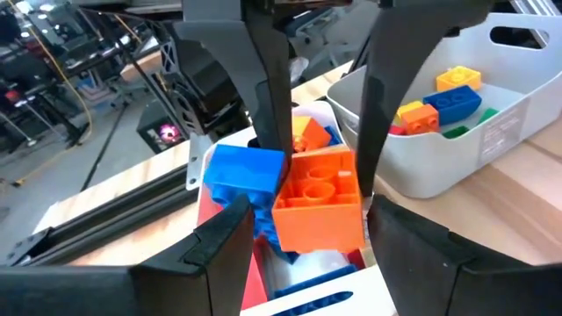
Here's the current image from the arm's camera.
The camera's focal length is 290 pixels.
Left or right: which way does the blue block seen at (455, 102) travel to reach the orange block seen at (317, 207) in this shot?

left

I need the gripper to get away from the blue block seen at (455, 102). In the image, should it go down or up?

down

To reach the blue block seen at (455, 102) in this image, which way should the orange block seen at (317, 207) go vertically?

up

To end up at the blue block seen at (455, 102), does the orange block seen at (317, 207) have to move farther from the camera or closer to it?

farther

